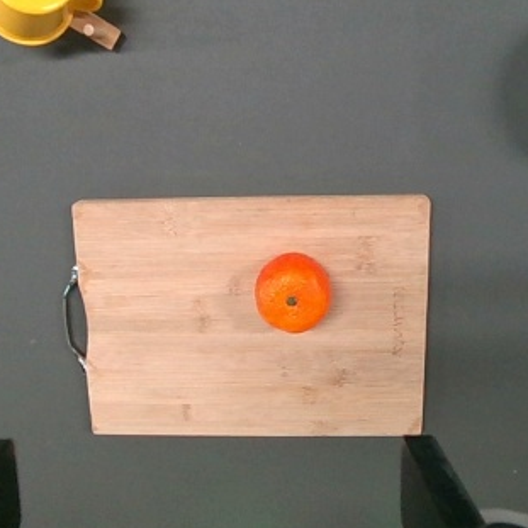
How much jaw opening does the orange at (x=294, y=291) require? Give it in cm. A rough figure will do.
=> 7
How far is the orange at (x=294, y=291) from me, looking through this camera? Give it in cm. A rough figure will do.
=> 56
